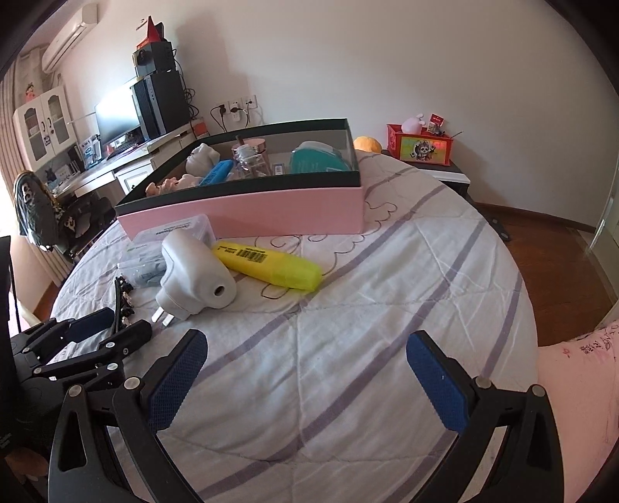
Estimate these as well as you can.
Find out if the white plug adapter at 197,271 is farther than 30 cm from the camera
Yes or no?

no

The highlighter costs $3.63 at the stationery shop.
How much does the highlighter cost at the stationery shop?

The highlighter costs $3.63.

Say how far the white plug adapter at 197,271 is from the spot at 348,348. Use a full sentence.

As the crow flies, the white plug adapter at 197,271 to the spot at 348,348 is 10 cm.

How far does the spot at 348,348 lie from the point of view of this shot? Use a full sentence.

The spot at 348,348 appears at a camera distance of 13 cm.

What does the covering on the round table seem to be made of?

It seems to be made of quilted fabric.

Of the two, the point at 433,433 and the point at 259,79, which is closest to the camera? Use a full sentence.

Depth-wise, of the point at 433,433 and the point at 259,79, the nearer is the point at 433,433.

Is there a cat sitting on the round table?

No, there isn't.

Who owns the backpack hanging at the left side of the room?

The photo can't tell us who owns the backpack.

